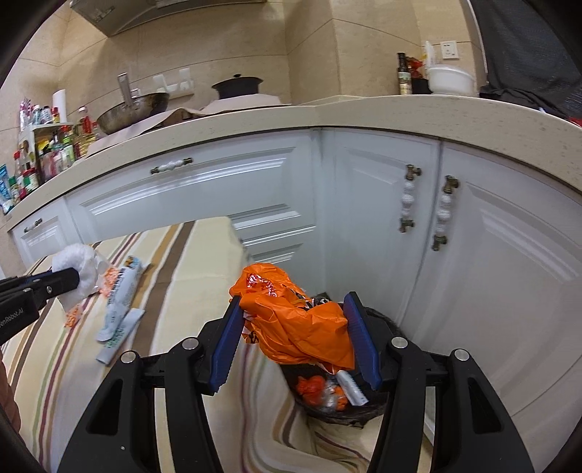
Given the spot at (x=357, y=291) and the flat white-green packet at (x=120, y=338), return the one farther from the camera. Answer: The spot at (x=357, y=291)
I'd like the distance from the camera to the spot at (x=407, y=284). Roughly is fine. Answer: 0.40 m
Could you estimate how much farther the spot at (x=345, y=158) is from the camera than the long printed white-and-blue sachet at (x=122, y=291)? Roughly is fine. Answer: 0.30 m
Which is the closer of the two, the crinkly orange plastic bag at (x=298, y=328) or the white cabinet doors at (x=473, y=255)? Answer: The crinkly orange plastic bag
